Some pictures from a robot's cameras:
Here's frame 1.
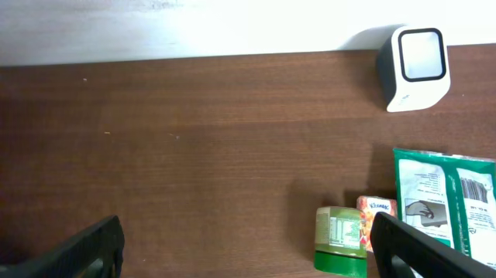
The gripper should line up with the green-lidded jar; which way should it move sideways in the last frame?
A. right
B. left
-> A
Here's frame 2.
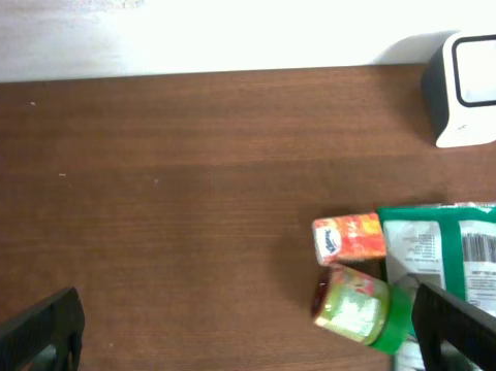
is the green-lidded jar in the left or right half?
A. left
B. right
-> B
